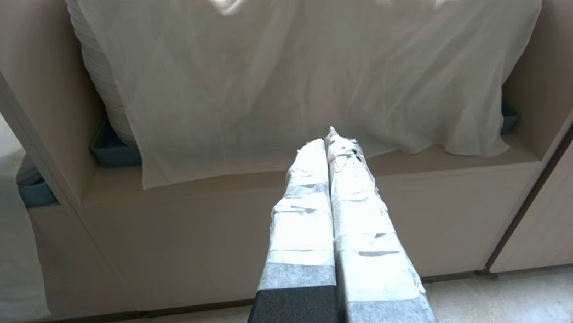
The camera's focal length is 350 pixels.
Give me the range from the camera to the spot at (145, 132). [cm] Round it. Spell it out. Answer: Fifty-nine centimetres
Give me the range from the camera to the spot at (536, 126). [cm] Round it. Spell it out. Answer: Sixty-two centimetres
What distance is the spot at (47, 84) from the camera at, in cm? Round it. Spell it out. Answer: Fifty-one centimetres
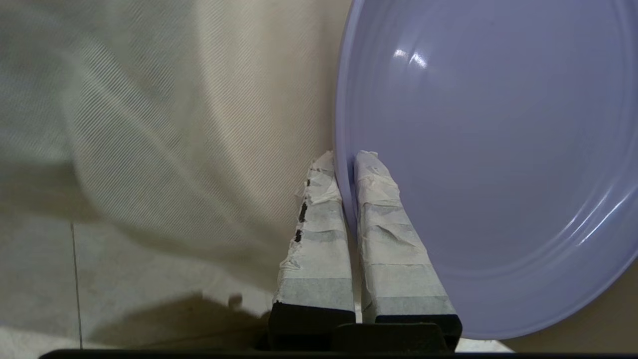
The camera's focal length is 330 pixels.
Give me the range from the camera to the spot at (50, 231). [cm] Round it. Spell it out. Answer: Fifty-one centimetres
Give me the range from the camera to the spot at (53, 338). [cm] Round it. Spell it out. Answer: Fifty-three centimetres
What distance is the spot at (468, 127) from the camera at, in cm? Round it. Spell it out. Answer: Seventeen centimetres
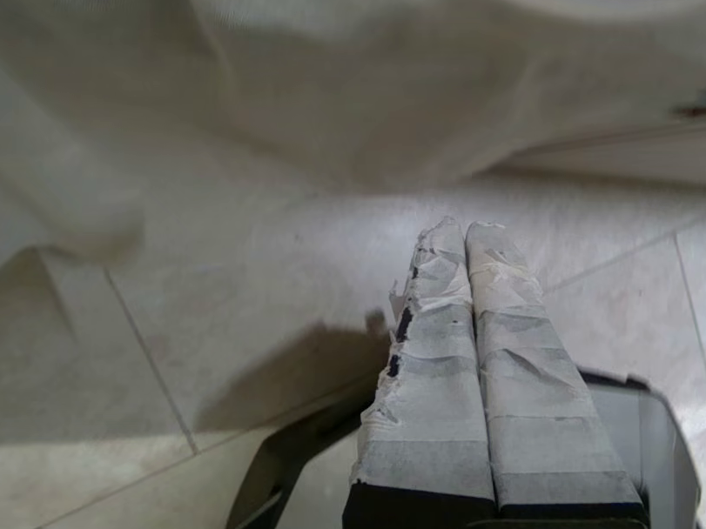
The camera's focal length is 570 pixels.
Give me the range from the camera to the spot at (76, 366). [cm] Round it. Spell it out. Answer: Sixty-five centimetres
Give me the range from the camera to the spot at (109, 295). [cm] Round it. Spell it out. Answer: Sixty-five centimetres
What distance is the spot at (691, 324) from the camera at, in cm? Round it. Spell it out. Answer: Seventy-nine centimetres
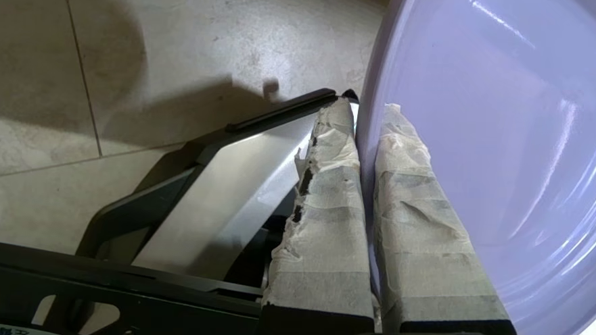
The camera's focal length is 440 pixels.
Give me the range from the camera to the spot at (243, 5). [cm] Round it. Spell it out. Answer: Sixty-four centimetres
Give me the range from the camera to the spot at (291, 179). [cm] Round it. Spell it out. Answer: Forty-six centimetres
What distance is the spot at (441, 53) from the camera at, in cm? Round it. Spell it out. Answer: Fifteen centimetres
